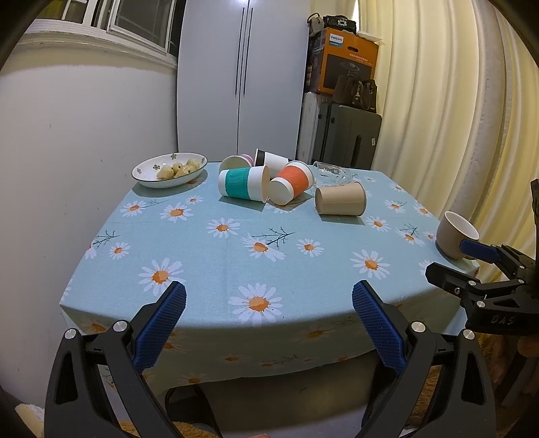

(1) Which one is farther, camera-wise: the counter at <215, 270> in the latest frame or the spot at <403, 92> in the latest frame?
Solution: The spot at <403, 92> in the latest frame.
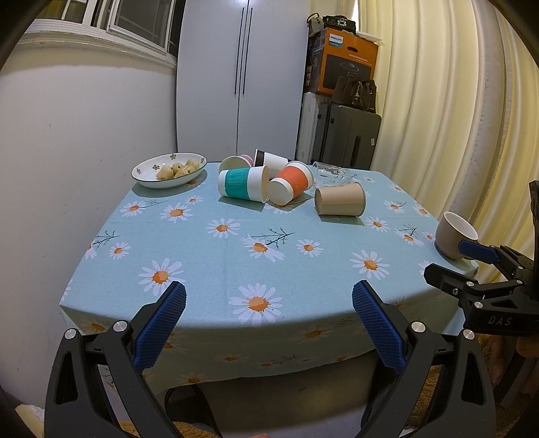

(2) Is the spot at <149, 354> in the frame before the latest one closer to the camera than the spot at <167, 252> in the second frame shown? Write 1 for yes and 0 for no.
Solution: 1
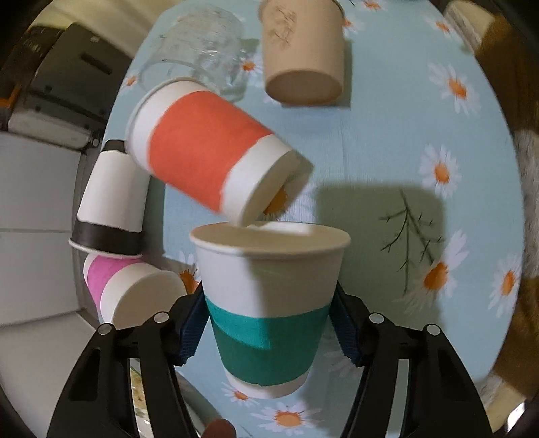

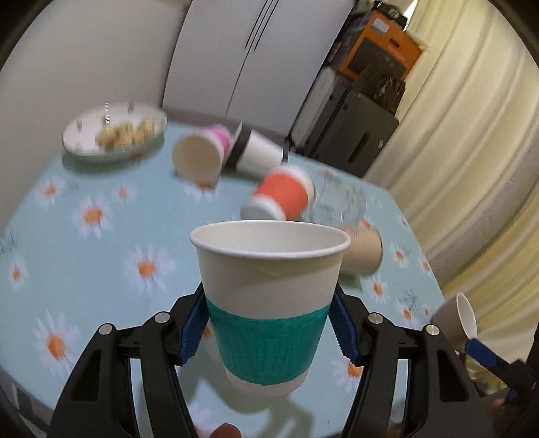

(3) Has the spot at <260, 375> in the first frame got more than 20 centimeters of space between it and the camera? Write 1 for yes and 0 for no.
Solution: 1
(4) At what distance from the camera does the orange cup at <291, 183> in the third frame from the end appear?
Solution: ~39.0 centimeters.
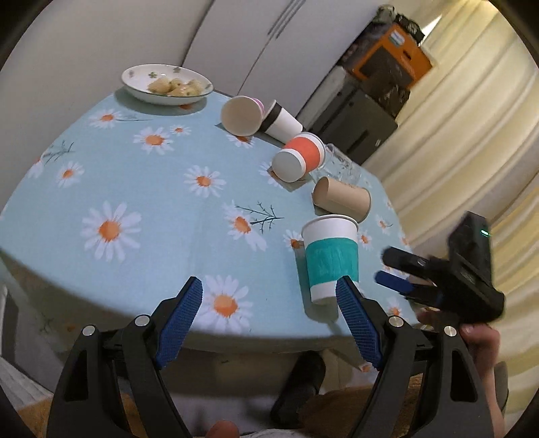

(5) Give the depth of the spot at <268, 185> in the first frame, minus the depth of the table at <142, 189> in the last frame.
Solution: 19.9 centimeters.
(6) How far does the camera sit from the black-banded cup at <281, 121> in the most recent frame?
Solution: ~36.7 centimeters.
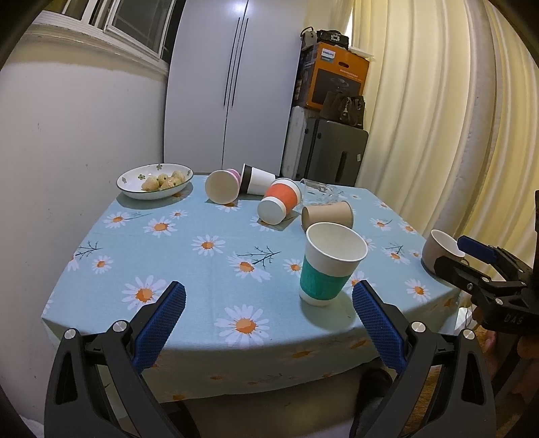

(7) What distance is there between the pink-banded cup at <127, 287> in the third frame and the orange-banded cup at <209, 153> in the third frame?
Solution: ~9.4 centimeters.
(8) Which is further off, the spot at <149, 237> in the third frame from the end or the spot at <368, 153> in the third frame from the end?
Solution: The spot at <368, 153> in the third frame from the end.
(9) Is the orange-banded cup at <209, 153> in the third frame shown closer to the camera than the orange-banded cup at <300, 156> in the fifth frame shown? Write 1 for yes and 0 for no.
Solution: 1
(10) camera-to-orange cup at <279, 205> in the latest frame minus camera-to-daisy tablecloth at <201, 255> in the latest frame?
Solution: ~7.5 centimeters.
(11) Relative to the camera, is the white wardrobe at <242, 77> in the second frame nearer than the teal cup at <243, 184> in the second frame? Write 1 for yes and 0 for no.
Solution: 0
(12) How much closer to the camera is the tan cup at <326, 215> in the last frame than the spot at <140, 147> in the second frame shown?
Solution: 53.2 centimeters.
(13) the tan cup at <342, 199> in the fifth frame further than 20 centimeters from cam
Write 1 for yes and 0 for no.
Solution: 1
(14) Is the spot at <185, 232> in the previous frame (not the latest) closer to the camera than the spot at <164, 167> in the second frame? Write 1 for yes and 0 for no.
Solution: 1
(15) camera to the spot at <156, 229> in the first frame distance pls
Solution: ~31.6 centimeters.
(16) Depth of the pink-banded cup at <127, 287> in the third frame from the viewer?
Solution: ~10.3 centimeters.
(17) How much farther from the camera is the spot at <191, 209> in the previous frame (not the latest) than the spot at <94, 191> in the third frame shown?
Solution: 10.3 centimeters.
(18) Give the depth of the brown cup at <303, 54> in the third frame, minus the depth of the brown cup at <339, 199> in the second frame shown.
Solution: -28.0 centimeters.
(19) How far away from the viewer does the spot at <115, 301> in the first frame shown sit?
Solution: ~19.4 centimeters.
